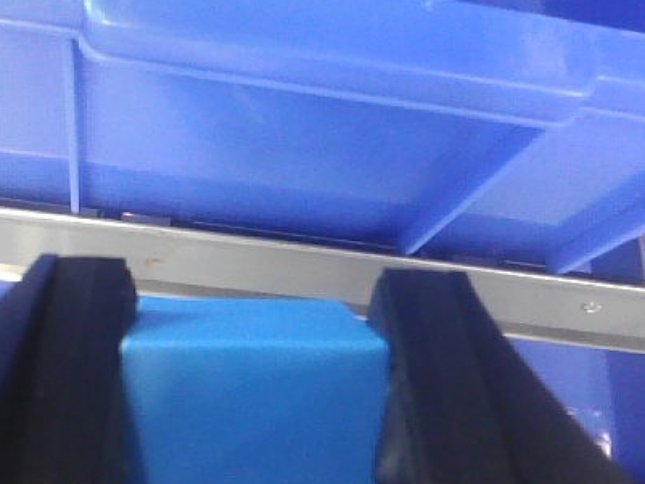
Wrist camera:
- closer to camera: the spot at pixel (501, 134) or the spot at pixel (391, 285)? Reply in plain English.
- That's the spot at pixel (391, 285).
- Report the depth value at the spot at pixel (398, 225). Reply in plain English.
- About 32.0 centimetres.
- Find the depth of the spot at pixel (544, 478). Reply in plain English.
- 8.0 centimetres or so.
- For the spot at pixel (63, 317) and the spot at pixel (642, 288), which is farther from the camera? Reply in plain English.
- The spot at pixel (642, 288) is further away.
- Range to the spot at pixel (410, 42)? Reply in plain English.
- Depth: 18.5 centimetres.
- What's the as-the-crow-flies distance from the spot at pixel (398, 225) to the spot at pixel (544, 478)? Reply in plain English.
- That's roughly 24.2 centimetres.
